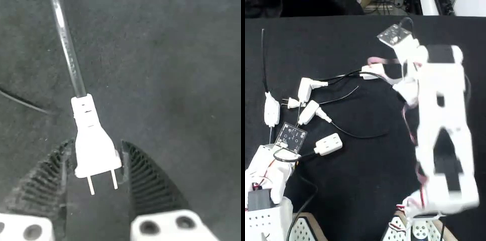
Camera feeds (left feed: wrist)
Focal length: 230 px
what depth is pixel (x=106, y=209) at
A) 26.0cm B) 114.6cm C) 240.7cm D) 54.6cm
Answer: A)
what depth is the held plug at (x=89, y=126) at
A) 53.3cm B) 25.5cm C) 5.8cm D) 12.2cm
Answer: D)
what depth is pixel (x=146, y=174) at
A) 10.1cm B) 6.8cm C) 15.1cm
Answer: A)
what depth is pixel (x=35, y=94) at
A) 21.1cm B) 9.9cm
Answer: A)
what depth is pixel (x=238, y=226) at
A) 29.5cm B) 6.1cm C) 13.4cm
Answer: A)
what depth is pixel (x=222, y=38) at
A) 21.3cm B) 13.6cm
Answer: A)
